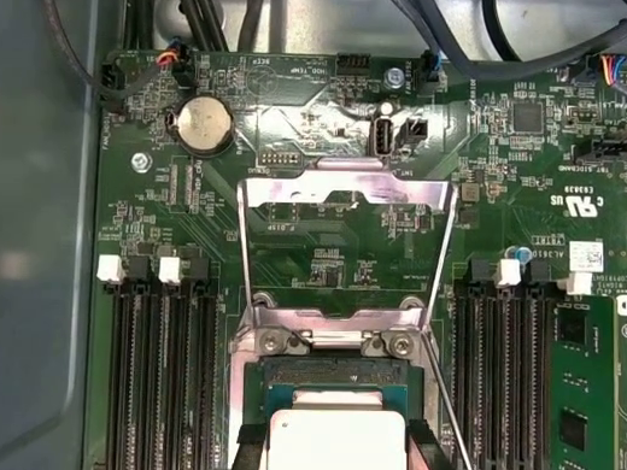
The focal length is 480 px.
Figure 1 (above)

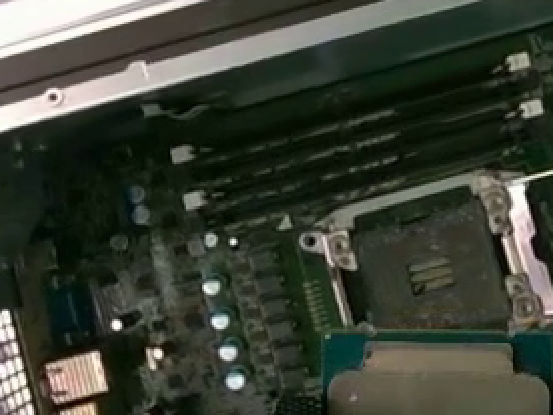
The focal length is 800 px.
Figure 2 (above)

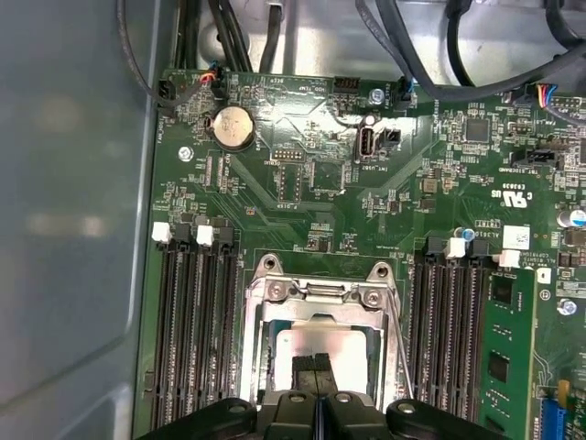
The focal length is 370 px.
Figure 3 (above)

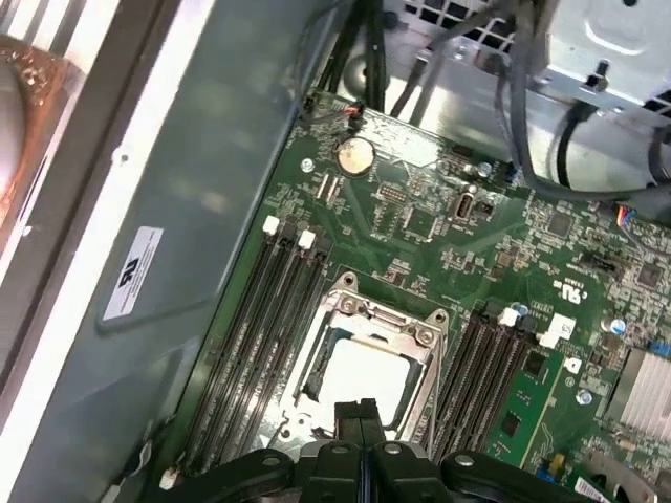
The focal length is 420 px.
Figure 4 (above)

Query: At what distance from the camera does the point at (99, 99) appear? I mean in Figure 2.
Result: The camera is 21.0 centimeters from the point at (99, 99).
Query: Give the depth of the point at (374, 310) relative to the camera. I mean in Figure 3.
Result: Around 17.3 centimeters.
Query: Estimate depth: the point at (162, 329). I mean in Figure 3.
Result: Its depth is about 17.7 centimeters.
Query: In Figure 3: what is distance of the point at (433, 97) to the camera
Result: Somewhere near 17.0 centimeters.
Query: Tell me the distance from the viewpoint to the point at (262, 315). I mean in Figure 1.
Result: Maybe 17.0 centimeters.
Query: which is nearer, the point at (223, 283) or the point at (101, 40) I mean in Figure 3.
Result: I'd say the point at (101, 40).
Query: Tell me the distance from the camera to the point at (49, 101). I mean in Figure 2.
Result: Its depth is about 21.1 centimeters.
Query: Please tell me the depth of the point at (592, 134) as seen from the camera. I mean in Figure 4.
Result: I'd say 25.0 centimeters.
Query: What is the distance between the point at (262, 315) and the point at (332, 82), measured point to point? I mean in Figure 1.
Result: roughly 9.1 centimeters
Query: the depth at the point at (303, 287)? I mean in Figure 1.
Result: Close to 17.6 centimeters.
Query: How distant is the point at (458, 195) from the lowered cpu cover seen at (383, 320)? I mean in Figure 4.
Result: approx 8.1 centimeters
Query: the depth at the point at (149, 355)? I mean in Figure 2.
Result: Depth: 36.1 centimeters.
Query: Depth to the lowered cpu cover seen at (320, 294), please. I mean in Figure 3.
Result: It's 17.5 centimeters away.
